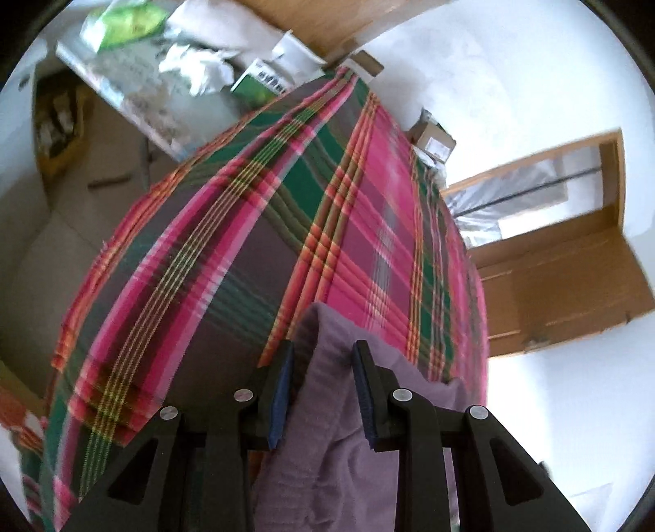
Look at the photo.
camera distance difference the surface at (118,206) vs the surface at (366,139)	0.237m
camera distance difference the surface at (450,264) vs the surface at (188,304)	0.337m
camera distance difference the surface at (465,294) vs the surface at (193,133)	0.249m
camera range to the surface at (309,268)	0.159m
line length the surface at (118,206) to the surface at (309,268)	0.729m
